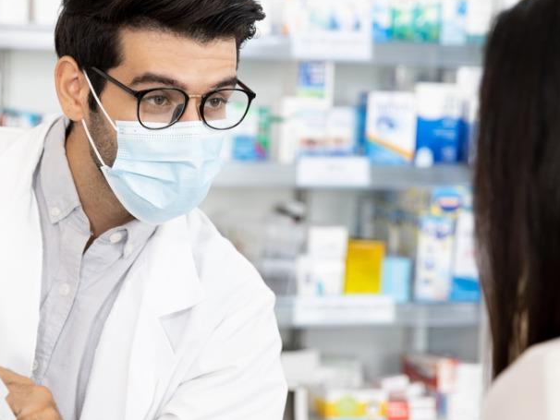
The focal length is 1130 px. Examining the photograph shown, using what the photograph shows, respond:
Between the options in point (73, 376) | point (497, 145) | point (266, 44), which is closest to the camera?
point (497, 145)

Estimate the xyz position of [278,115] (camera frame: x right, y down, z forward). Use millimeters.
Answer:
(-4, -292, 3485)

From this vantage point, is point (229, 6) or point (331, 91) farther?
point (331, 91)

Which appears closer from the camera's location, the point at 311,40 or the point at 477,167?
the point at 477,167

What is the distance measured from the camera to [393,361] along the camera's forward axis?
156 inches

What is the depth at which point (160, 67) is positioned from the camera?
1.81 metres

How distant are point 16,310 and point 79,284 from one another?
0.12 m

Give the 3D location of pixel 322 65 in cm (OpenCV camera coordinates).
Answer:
(13, -45, 348)

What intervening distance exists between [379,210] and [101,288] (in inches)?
80.8

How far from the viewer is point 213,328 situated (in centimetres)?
185

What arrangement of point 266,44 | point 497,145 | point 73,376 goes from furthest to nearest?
1. point 266,44
2. point 73,376
3. point 497,145

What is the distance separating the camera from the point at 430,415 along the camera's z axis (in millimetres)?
3643

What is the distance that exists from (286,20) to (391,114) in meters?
0.45

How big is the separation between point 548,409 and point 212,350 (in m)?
1.01

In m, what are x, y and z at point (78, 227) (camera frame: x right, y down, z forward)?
(-0.34, 0.03, 1.86)

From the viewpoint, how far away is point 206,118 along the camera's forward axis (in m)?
1.89

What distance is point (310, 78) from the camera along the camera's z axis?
347cm

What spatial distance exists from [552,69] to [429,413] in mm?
2798

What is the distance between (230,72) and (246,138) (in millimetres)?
1556

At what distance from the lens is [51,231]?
1.87 metres

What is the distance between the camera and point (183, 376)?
5.98 feet

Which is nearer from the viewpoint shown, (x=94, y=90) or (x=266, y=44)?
(x=94, y=90)

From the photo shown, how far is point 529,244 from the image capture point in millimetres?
989
